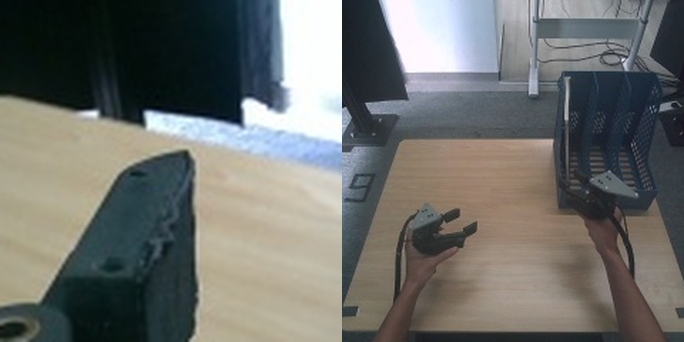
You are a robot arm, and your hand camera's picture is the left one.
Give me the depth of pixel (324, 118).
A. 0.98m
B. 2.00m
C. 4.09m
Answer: B. 2.00m
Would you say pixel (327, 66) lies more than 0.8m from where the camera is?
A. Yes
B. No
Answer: A. Yes
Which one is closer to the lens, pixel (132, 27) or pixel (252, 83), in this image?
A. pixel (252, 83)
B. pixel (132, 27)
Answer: B. pixel (132, 27)
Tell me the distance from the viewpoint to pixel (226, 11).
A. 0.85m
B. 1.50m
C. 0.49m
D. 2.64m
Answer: B. 1.50m
